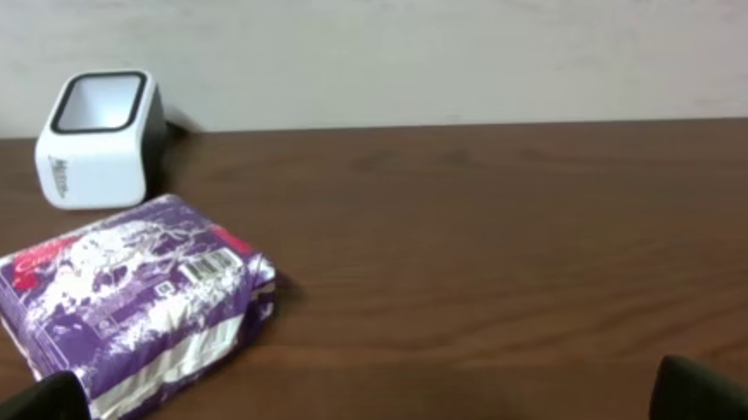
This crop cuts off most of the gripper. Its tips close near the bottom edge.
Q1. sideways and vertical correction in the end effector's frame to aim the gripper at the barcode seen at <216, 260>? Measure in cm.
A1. left: 8.0 cm and down: 8.2 cm

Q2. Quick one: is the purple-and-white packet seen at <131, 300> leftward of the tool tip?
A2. yes

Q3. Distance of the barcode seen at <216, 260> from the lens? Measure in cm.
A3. 31.1 cm

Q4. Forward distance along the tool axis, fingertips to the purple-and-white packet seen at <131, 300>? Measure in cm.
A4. 16.5 cm

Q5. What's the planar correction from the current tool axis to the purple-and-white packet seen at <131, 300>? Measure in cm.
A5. left: 11.5 cm and down: 8.6 cm

